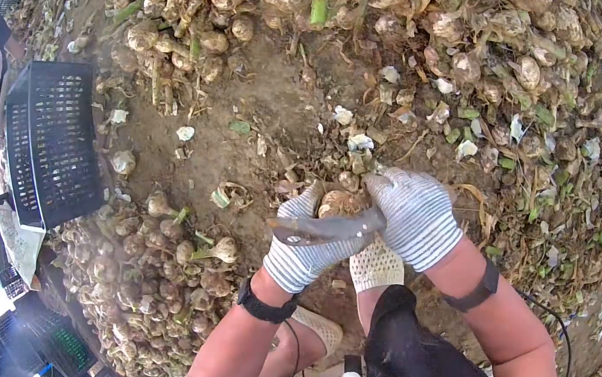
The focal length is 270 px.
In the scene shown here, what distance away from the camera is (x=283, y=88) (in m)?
0.441

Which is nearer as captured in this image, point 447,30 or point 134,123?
point 447,30

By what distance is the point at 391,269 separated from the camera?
423 mm

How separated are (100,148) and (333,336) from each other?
0.743 m

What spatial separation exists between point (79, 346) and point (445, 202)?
5.196 feet

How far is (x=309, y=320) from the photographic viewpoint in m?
0.495

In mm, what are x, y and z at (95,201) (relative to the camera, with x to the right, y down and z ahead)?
(-588, 32, 596)

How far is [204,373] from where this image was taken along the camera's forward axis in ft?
0.819

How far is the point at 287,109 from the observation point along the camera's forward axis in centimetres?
44.7

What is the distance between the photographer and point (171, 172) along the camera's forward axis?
54.9 centimetres

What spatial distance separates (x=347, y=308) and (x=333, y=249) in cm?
33.9

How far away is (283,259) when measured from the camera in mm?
265

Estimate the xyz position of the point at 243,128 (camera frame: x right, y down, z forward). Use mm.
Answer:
(-104, -110, 471)

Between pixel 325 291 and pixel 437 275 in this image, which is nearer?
pixel 437 275

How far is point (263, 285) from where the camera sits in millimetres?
265

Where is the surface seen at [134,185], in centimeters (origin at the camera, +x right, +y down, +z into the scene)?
(-42.2, -0.9, 58.6)

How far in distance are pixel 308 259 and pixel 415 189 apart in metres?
0.122

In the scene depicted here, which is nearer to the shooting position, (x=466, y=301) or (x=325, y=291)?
(x=466, y=301)

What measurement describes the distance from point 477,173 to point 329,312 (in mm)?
403

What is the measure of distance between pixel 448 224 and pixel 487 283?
0.258 ft

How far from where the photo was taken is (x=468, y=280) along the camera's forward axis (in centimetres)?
22.3
